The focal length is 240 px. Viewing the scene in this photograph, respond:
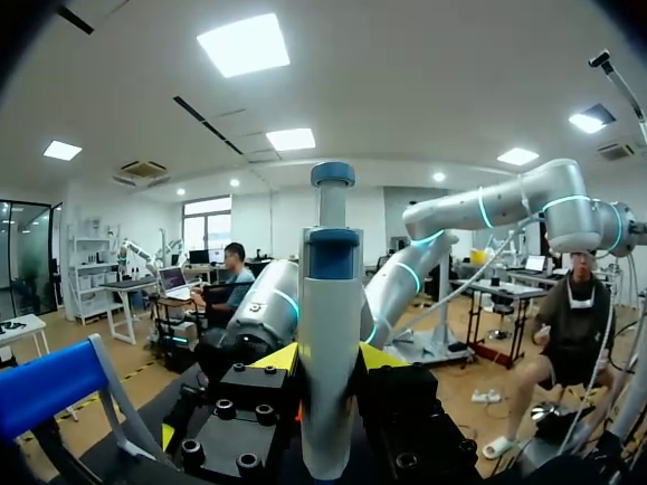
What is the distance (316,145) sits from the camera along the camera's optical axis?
3.347m

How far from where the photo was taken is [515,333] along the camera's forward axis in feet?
4.921

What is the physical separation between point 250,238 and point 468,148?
4.899m

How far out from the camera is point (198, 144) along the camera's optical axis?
279.6cm

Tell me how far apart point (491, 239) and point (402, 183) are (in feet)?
8.346

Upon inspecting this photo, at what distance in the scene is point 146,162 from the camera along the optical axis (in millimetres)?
2871

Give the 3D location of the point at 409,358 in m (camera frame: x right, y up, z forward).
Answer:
(0.798, -1.064, 1.909)

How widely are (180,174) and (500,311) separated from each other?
5.572 m

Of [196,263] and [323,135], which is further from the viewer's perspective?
[196,263]

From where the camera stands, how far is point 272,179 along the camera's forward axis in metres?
4.660

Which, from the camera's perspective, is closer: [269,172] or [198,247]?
[269,172]

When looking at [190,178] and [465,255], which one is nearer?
[190,178]

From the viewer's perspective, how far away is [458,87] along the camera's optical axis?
165.4 centimetres

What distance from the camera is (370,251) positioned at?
5.296 metres

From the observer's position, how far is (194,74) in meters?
1.414

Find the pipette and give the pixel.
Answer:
(330,346)

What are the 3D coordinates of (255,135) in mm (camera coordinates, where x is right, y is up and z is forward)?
(-903, 1428, 2842)

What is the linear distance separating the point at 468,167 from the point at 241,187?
4676mm
